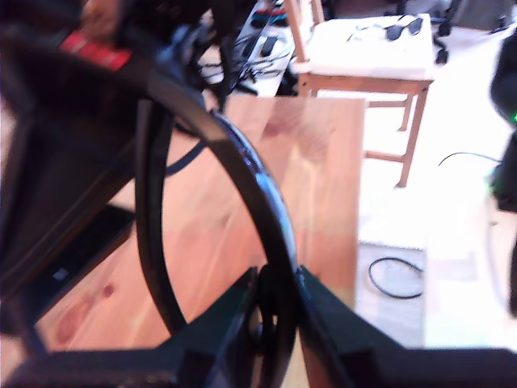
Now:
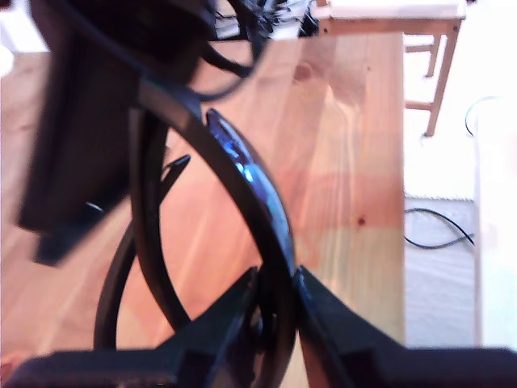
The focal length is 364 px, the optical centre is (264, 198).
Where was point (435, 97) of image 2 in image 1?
[407, 150]
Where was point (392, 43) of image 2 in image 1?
[355, 107]
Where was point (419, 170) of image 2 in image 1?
[392, 220]
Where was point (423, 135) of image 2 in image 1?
[396, 185]
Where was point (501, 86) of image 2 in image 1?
[469, 143]
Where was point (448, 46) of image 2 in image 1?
[418, 105]
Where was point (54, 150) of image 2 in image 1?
moved
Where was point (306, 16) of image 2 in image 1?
[287, 70]
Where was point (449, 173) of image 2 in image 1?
[420, 223]
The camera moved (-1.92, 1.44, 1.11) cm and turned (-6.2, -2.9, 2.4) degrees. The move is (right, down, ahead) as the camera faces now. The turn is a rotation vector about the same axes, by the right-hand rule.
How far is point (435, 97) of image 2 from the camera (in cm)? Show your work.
Match in image 1: (407, 150)
Lens distortion: small
Corrected for the turn = (407, 150) rotated by (6.2, 2.9, -2.4) degrees = (429, 101)
Disparity in x = 429 − 435 = -6 px, too small to triangulate
Depth ≈ 147.7 cm
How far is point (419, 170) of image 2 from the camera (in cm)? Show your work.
Match in image 1: (392, 220)
Lens distortion: small
Corrected for the turn = (392, 220) rotated by (6.2, 2.9, -2.4) degrees = (413, 175)
Disparity in x = 413 − 419 = -6 px, too small to triangulate
Depth ≈ 149.7 cm
